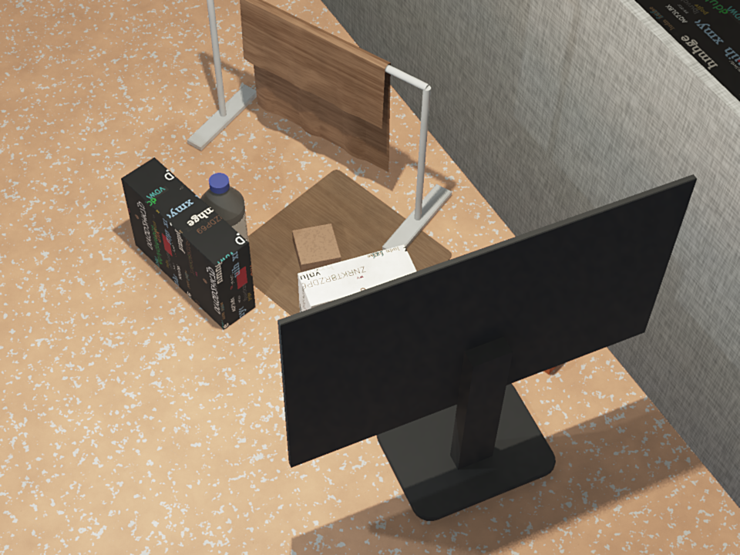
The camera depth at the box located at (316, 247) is 1.98 metres.
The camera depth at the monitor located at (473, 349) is 1.57 metres.
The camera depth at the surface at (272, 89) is 2.05 metres.
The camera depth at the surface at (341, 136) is 2.03 metres.
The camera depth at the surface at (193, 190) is 2.08 metres.
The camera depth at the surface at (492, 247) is 1.42 metres.
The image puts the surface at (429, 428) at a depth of 1.81 metres.
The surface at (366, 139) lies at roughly 1.99 metres from the camera.
